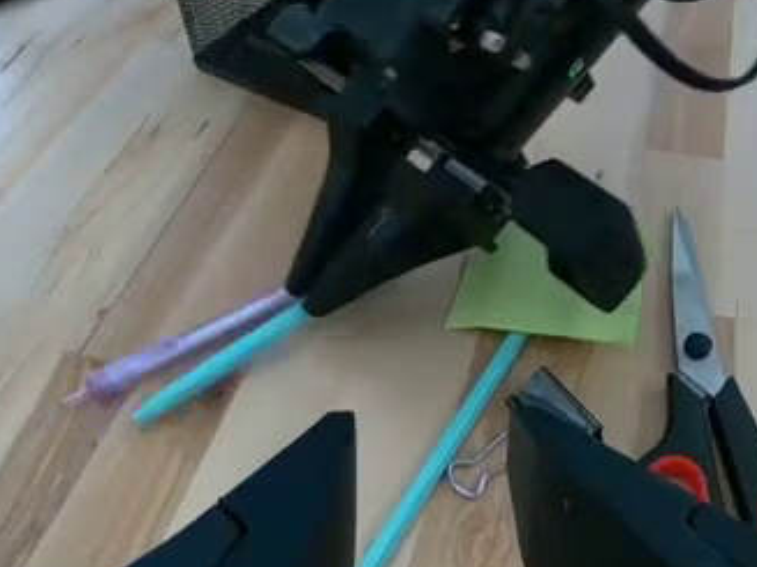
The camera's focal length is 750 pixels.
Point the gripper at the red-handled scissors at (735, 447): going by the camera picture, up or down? Down
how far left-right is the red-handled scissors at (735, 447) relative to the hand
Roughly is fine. Right by 5 inches
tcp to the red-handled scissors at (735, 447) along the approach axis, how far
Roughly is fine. About 5 inches
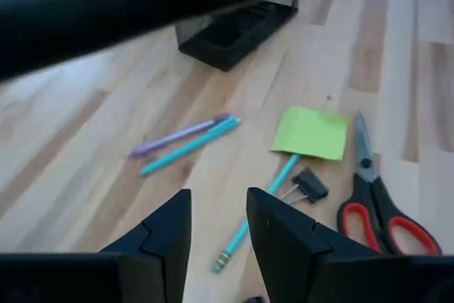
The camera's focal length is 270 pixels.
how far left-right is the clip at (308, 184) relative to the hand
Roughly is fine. Right by 4 inches
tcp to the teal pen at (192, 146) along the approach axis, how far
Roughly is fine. About 8 inches
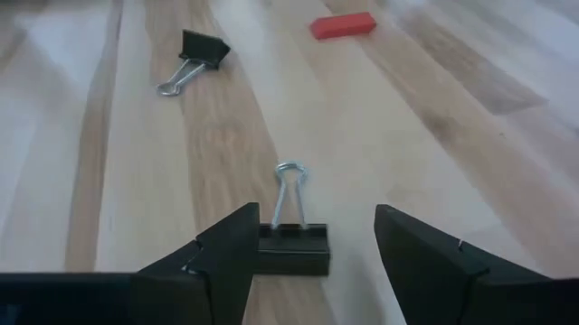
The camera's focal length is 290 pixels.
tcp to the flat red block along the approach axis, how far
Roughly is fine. About 6 inches
